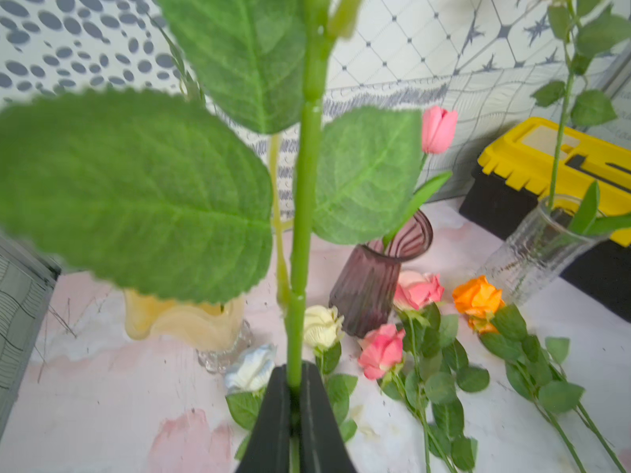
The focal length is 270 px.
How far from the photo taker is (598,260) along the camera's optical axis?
1.620 feet

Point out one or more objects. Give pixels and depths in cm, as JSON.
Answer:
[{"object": "cream-yellow vase", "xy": [181, 324], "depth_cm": 23.9}]

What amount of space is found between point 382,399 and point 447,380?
3.72 inches

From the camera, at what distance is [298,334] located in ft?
0.261

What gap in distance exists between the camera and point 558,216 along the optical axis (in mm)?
421

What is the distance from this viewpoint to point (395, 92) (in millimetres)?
475

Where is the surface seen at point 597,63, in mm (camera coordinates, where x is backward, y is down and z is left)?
(-577, -326, -561)

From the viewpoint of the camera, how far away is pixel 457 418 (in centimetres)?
38.3

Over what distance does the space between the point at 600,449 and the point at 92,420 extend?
0.691 m

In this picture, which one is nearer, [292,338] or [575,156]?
[292,338]

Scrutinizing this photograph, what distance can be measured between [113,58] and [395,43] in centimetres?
39.7

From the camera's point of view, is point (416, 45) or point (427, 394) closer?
point (427, 394)

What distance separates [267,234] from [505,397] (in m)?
0.512

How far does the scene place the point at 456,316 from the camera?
46.0 cm

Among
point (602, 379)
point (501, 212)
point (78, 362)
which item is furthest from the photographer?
point (501, 212)

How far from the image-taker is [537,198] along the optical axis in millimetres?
497

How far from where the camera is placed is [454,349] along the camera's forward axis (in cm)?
45.4

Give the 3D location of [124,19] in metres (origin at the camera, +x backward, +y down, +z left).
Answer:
(-0.293, -0.241, 0.227)
